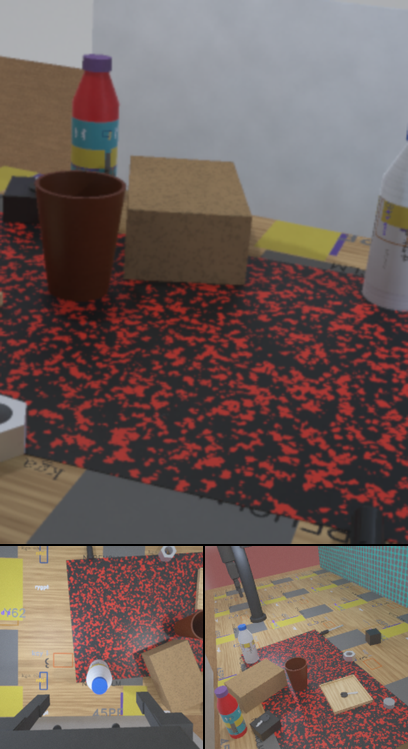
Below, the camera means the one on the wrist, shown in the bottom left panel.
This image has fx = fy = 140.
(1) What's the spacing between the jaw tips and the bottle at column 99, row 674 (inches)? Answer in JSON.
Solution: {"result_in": 5.5}
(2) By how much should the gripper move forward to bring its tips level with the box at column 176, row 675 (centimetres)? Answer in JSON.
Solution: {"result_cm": 20.8}
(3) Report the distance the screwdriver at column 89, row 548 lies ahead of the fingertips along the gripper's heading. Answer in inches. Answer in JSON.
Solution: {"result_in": 10.4}
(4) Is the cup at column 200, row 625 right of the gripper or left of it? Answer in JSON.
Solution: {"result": "right"}
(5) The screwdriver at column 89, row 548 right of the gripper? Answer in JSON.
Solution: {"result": false}
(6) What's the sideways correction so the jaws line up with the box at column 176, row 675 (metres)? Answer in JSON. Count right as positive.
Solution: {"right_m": 0.197}
